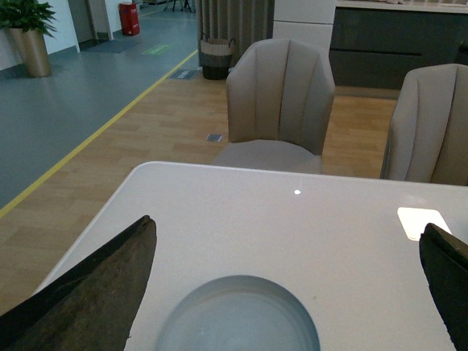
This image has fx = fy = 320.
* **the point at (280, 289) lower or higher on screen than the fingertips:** Lower
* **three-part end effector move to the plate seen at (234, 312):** Left by 0.041 m, down by 0.332 m and forward by 0.201 m
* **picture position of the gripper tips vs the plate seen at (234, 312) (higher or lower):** Higher
